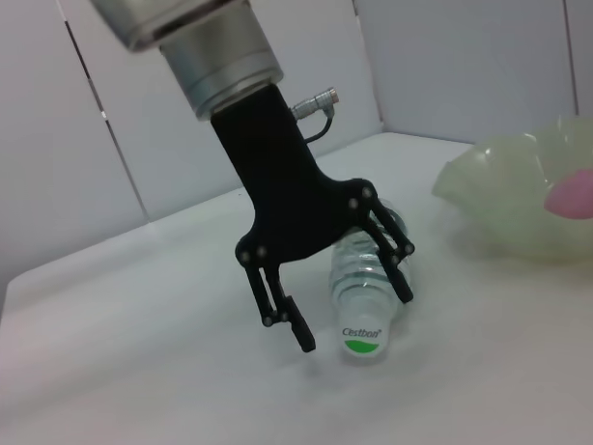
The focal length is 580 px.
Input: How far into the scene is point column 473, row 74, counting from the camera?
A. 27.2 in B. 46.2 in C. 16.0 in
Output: A. 27.2 in
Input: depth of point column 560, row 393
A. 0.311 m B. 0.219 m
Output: A. 0.311 m
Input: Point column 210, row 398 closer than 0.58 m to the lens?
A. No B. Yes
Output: B. Yes
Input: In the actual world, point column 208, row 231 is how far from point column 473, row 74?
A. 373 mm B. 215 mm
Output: A. 373 mm
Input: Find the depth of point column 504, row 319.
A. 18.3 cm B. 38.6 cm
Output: B. 38.6 cm
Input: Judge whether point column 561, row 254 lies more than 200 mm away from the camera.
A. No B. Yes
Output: B. Yes
